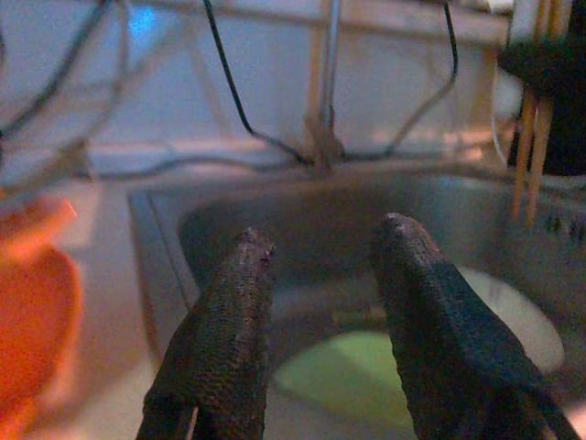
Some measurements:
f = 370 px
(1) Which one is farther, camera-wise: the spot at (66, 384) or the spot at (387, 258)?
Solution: The spot at (66, 384)
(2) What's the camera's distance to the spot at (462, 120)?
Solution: 70.7 centimetres
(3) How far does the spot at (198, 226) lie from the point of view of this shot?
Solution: 39.3 centimetres
